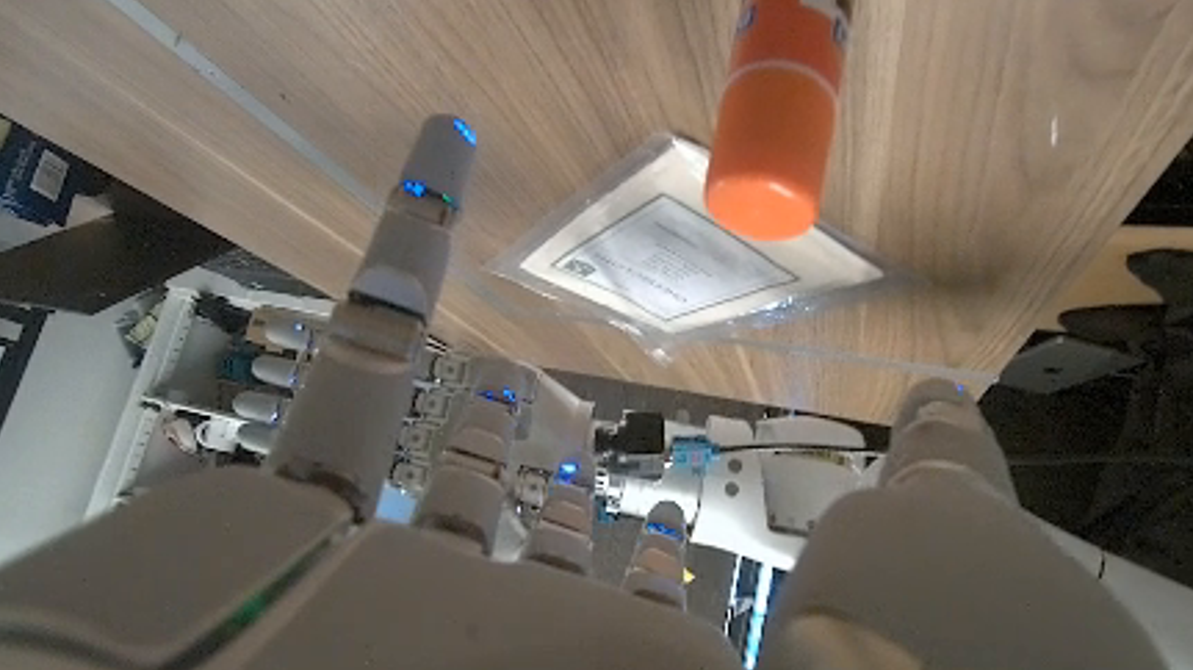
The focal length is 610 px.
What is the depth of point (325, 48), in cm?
29.1
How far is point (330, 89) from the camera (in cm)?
32.4
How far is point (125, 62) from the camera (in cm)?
34.1
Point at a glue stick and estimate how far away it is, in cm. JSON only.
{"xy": [787, 56], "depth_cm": 13.3}
